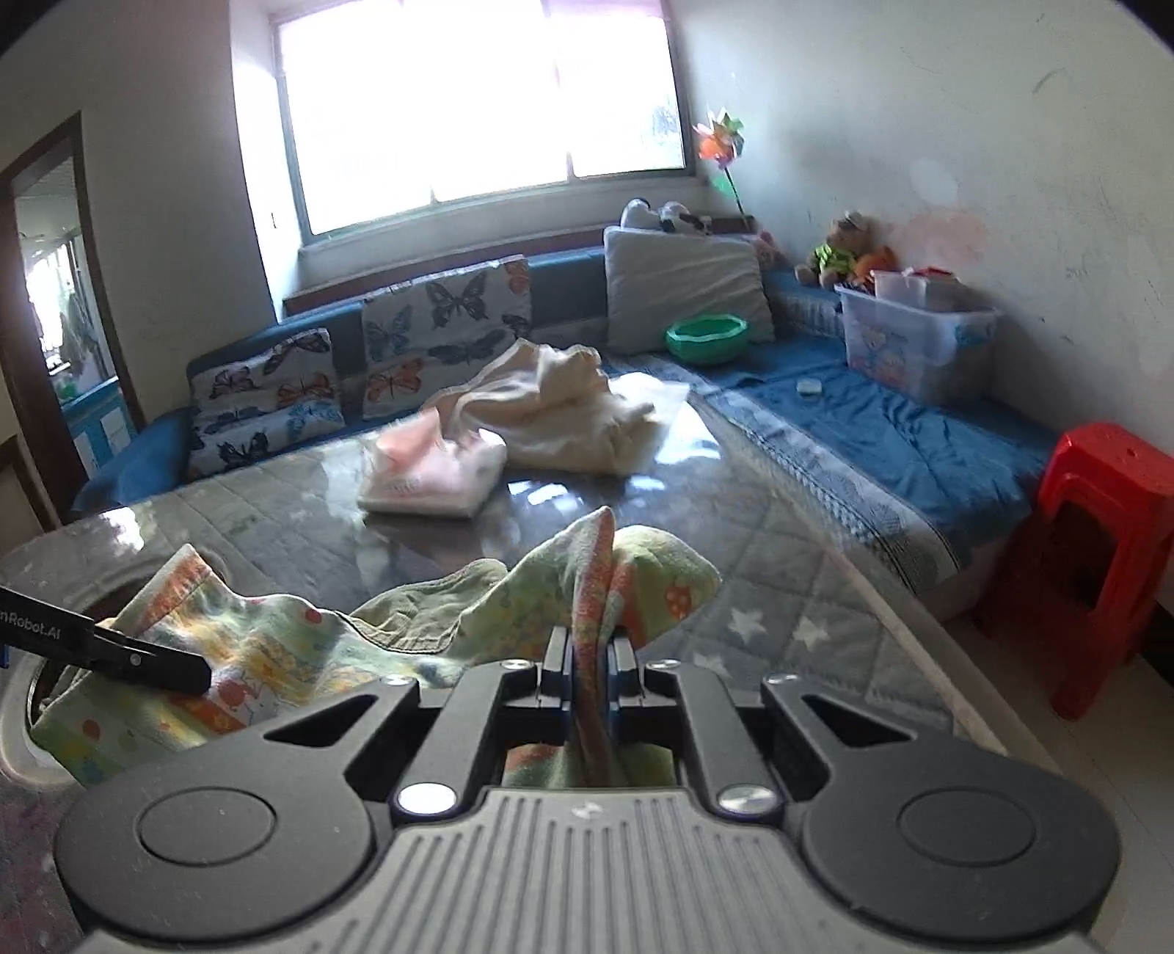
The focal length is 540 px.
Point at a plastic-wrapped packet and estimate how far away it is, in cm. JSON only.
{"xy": [413, 472], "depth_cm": 41.4}
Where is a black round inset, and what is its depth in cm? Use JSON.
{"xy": [197, 826], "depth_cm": 4.1}
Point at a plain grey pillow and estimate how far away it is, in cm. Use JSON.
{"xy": [662, 279], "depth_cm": 180.4}
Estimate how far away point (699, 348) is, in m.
1.56
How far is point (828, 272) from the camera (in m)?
1.59
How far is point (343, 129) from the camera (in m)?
2.07
